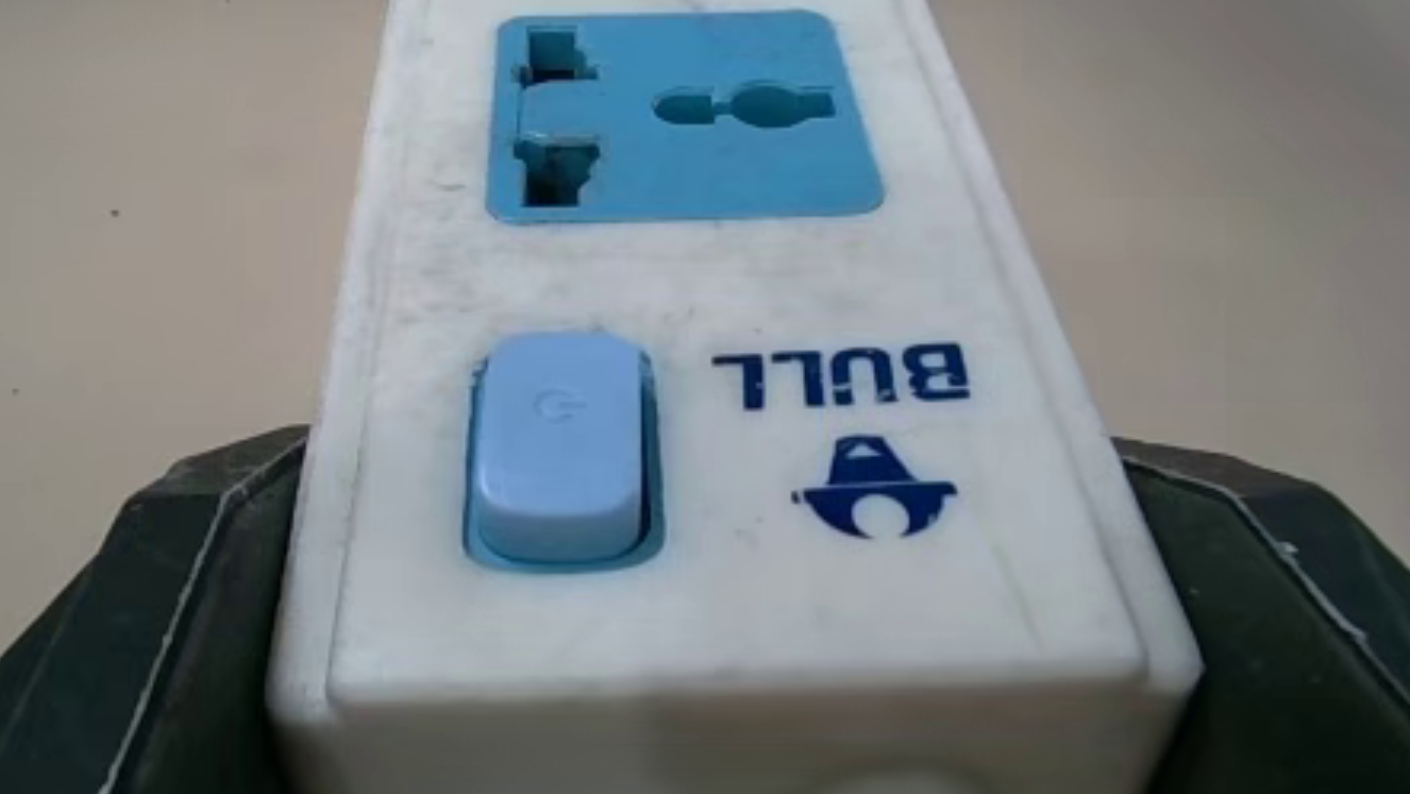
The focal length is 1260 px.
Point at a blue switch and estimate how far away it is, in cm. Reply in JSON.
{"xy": [559, 416], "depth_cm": 7.8}
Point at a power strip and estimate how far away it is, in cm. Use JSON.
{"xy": [722, 566], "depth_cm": 7.4}
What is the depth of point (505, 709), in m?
0.069
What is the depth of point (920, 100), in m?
0.110
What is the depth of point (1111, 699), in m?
0.070
